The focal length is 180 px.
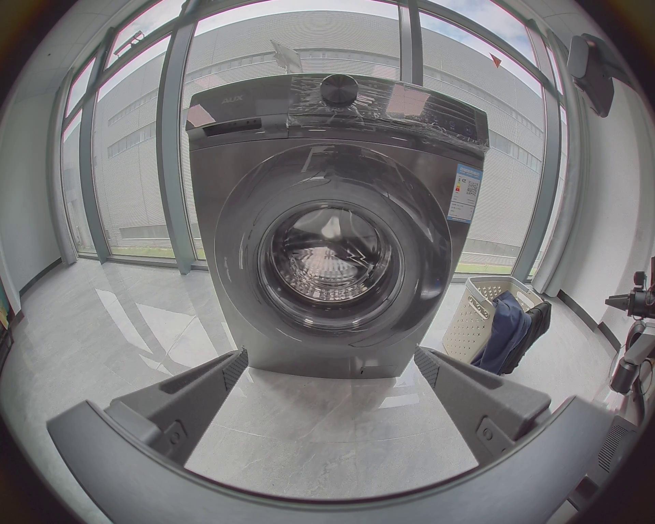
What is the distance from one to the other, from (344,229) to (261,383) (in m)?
0.608

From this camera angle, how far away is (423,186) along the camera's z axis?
0.786 feet

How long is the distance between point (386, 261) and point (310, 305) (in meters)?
0.224

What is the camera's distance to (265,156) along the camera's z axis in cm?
26.7

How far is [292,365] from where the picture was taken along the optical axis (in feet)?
1.776

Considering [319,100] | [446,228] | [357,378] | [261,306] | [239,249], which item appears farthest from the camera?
[357,378]

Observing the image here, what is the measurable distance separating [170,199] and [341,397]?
1.451 m

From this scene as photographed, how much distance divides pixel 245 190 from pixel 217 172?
89mm

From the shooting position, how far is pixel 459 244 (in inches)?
12.88

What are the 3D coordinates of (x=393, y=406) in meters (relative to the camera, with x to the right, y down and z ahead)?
(0.229, 0.500, 0.483)

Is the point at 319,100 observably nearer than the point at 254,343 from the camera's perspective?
Yes

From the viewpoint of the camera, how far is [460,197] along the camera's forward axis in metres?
0.281

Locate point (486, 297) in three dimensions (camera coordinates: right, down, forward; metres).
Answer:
(0.763, 0.173, 0.660)

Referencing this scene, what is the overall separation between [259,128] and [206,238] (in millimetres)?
253

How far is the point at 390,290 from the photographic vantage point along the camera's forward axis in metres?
0.368

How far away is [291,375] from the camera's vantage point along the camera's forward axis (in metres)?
0.584

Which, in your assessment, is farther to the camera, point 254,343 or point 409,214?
point 254,343

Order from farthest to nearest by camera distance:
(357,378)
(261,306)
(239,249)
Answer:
1. (357,378)
2. (261,306)
3. (239,249)

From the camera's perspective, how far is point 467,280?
1.915 feet

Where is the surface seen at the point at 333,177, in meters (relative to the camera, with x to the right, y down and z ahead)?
(0.010, -0.128, 0.256)

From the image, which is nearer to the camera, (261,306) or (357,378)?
(261,306)

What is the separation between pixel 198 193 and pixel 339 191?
11.34 inches

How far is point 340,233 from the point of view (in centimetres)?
35.0
